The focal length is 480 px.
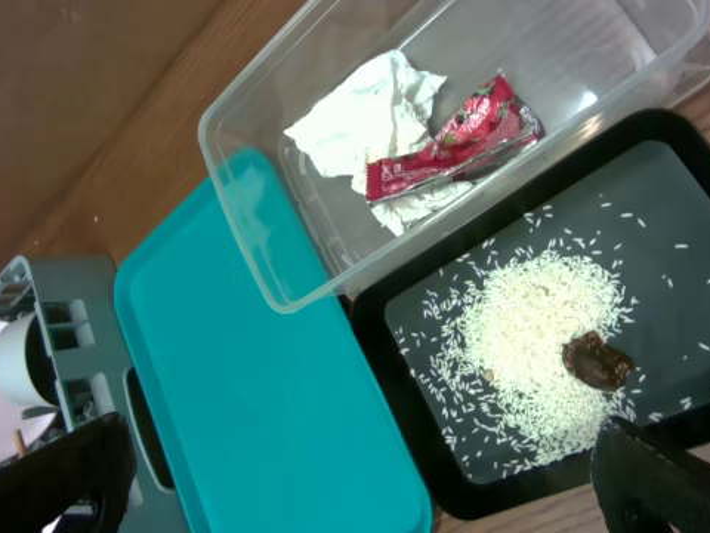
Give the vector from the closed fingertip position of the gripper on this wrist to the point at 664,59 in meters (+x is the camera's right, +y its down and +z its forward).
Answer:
(0.155, -0.138, 0.142)

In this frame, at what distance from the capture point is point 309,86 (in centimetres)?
41.5

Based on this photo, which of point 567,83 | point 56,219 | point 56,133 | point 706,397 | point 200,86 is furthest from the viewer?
point 56,219

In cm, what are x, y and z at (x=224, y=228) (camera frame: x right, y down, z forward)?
(-14.3, -4.1, 52.6)

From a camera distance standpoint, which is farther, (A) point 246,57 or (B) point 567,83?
(A) point 246,57

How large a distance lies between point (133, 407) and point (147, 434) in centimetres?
3.5

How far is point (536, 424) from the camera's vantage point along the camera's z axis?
35.1 centimetres

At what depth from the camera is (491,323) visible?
368 mm

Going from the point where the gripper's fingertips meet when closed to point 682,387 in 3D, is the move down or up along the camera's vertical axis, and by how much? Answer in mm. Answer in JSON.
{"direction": "down", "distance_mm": 43}

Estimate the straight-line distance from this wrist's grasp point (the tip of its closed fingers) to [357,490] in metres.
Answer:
0.379

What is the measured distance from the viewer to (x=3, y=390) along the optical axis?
523 mm

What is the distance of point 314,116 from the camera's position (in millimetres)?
430

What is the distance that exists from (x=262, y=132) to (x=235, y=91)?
0.216 ft

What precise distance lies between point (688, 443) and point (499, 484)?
13.3cm

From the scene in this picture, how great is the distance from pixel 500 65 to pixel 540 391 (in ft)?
0.807

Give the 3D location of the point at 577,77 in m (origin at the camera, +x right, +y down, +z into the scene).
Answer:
(0.157, -0.133, 0.334)

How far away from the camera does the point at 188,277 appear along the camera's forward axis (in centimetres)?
55.6

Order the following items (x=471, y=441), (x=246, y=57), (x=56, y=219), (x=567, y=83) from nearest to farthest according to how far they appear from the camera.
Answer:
(x=567, y=83) < (x=471, y=441) < (x=246, y=57) < (x=56, y=219)

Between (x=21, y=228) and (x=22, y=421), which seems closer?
(x=22, y=421)

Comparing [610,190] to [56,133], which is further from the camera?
[56,133]

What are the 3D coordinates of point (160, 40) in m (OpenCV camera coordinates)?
(-0.220, -0.255, 0.540)

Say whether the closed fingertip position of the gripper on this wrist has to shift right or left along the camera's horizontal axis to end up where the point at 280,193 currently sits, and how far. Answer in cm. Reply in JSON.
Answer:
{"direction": "left", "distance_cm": 7.3}

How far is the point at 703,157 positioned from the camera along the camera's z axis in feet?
0.962

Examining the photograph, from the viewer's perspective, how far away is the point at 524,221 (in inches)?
13.98

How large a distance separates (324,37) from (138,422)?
1.523 ft

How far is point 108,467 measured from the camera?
8.7 centimetres

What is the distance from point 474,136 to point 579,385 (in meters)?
0.194
